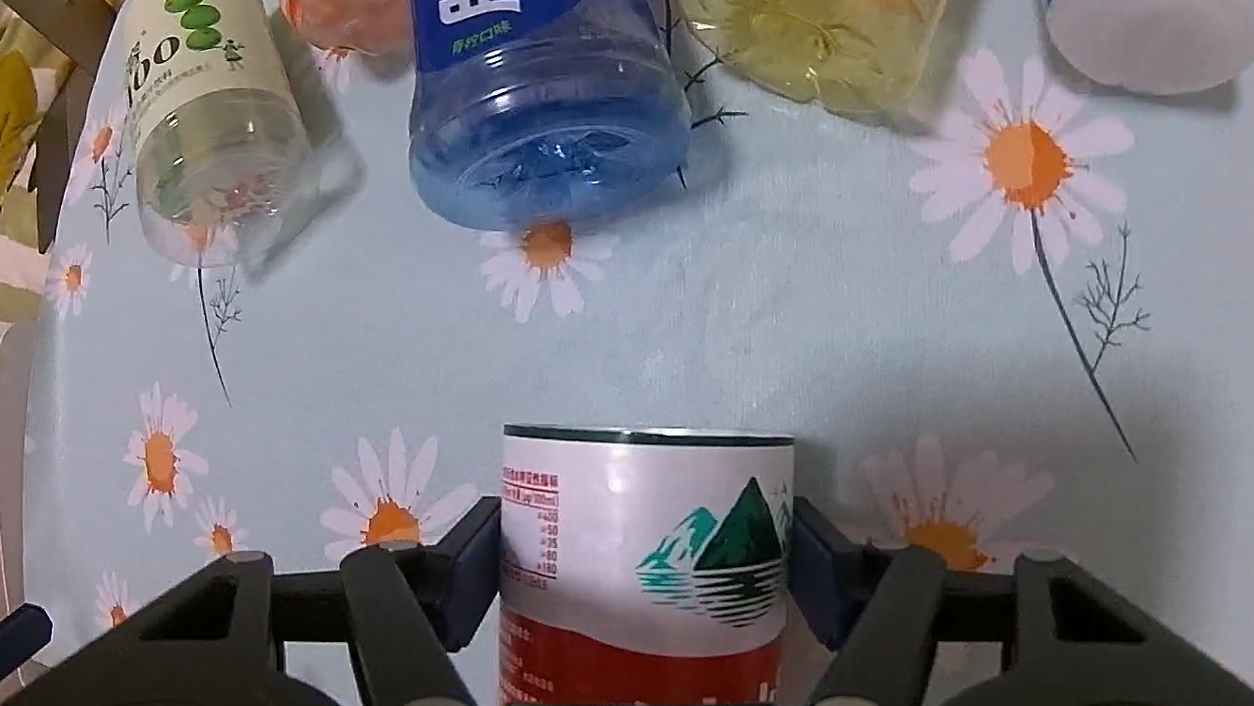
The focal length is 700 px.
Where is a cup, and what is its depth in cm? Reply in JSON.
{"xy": [645, 547], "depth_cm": 10.4}
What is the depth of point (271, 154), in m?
0.199
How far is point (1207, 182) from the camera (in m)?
0.133
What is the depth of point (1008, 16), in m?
0.152
